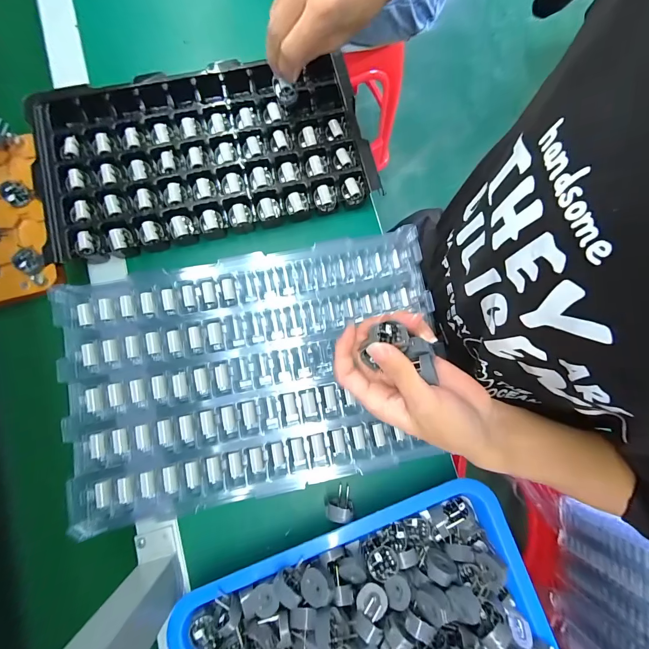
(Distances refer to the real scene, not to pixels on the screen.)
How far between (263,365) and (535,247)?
0.828 ft

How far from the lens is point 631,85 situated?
5.63 inches

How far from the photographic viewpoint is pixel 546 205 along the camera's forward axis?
183mm

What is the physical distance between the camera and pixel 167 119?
363 millimetres

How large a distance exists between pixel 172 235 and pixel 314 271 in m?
0.16

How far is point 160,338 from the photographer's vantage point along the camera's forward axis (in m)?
0.31

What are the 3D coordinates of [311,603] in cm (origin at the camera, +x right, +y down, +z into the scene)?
(-1.2, 24.3, 27.8)

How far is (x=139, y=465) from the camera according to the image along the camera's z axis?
293 millimetres

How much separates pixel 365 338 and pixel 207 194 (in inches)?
9.71

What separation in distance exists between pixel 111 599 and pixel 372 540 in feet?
0.76

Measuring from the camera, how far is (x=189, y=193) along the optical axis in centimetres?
35.8

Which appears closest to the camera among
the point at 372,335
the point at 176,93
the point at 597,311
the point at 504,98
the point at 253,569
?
the point at 597,311

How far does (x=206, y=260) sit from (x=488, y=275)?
300mm

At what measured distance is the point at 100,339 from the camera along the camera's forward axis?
307 millimetres

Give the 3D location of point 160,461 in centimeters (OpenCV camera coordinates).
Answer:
(-15.1, 12.6, 29.5)

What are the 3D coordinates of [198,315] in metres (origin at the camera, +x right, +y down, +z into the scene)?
(-0.125, -0.009, 0.318)

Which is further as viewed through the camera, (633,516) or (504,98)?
(504,98)

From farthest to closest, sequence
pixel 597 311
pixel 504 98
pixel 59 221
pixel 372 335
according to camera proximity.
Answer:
pixel 504 98, pixel 59 221, pixel 372 335, pixel 597 311

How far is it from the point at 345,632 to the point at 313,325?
0.882ft

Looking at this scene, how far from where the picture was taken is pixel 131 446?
296 millimetres

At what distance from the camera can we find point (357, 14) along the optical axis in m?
0.27

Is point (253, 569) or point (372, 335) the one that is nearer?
point (372, 335)

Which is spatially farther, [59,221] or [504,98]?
[504,98]
